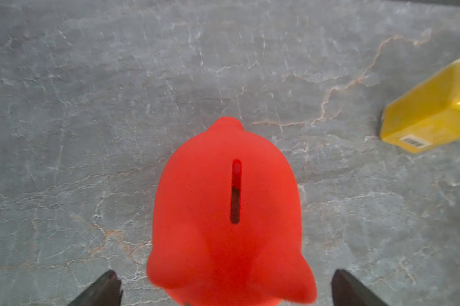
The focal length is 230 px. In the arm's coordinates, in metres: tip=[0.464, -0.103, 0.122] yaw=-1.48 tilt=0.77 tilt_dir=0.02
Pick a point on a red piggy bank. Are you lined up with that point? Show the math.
Red piggy bank: at (225, 262)
Going straight down, the gripper lands at: (223, 271)
Error right in the picture ~ 0.001 m
Error up in the picture ~ 0.004 m
Picture right, in the arm's axes = (cos(yaw), sin(yaw)) = (cos(-1.48), sin(-1.48)) = (0.091, -0.996)
Picture up, in the arm's axes = (-sin(yaw), cos(yaw)) = (0.996, 0.091)
Move = error right * picture right + error up * picture up = 0.001 * (0.091, -0.996) + 0.004 * (0.996, 0.091) = (0.004, -0.001) m
Goal = tip + move = (0.464, -0.103) + (0.004, -0.001) = (0.468, -0.104) m
Distance to move = sqrt(0.004**2 + (-0.001)**2) = 0.004 m
Lined up (within 0.02 m)? 0.004 < 0.02, so yes
